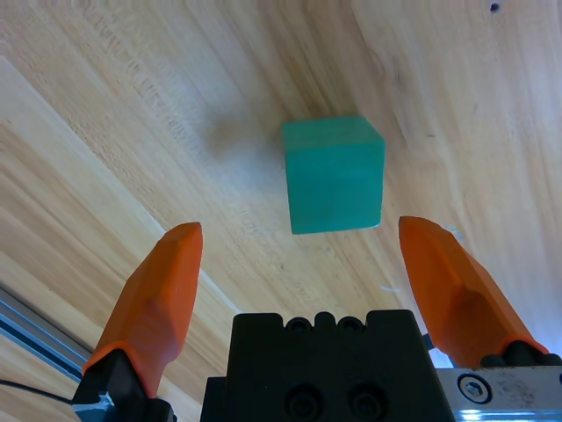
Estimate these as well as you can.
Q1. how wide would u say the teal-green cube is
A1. about 1.5 in

